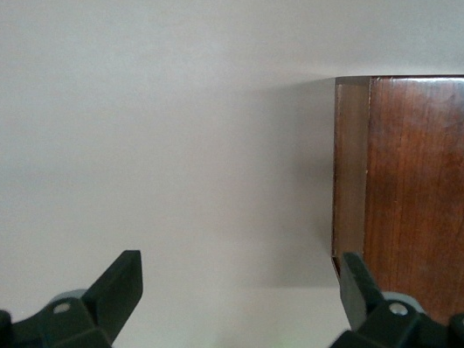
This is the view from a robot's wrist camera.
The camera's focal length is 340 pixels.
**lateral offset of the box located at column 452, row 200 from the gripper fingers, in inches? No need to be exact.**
Right 10 in

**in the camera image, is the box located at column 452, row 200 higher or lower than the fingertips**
Higher

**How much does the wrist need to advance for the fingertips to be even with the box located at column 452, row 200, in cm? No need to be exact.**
25 cm

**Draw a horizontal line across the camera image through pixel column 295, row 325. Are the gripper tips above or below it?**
Above

